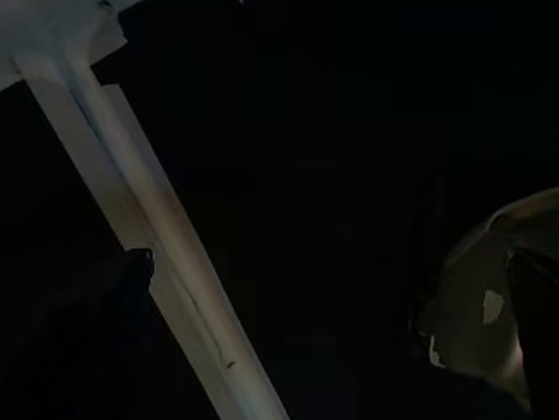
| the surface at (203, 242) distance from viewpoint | 61.5 centimeters |
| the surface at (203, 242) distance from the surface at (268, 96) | 13.9 centimeters |
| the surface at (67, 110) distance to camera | 59.5 centimeters |
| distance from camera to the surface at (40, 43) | 58.7 centimeters |
